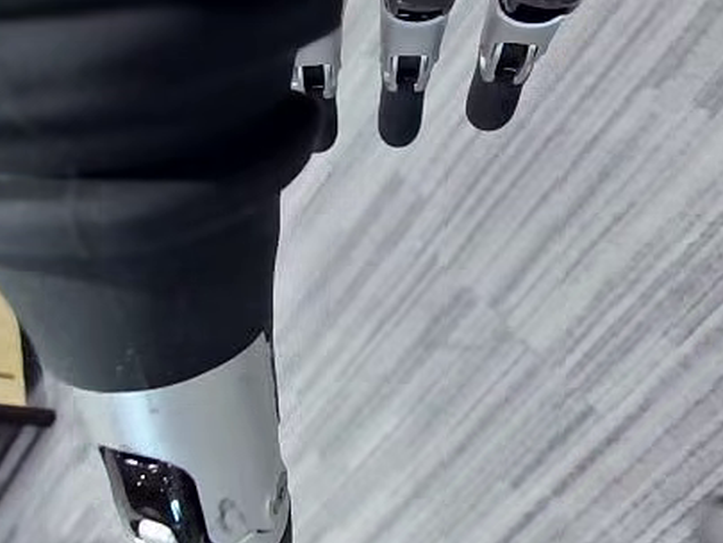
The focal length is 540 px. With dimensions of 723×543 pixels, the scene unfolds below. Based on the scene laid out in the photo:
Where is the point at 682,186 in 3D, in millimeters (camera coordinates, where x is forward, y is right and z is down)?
(651, 367, -98)

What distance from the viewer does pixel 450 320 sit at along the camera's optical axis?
78.5 centimetres

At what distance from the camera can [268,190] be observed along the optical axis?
0.219ft

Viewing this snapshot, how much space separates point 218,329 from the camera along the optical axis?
0.239ft

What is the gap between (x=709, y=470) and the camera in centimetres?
56.8

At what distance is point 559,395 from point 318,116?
66.5 cm

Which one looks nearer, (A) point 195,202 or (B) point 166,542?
(A) point 195,202

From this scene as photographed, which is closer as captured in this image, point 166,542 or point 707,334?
point 166,542

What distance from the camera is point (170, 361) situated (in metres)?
0.072

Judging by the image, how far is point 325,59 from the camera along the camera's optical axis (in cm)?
14.9

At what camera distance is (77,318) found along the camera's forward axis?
66 millimetres

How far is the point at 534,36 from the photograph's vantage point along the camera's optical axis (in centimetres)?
13.9

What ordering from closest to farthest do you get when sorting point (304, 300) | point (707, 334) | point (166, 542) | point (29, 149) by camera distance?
point (29, 149) < point (166, 542) < point (707, 334) < point (304, 300)

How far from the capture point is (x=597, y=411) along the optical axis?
0.640 metres

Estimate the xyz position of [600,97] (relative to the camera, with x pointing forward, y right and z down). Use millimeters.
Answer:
(743, 316, -233)

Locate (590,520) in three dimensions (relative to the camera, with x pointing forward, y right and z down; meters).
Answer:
(0.616, 0.247, 0.271)

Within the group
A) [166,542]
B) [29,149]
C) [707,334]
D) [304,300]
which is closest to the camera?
[29,149]

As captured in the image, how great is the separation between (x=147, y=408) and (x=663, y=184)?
0.713m

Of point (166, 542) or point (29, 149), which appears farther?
point (166, 542)

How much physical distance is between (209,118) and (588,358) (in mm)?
676

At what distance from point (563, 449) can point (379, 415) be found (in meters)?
0.262

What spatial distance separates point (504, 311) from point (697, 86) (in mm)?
350

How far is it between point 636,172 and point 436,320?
0.317m
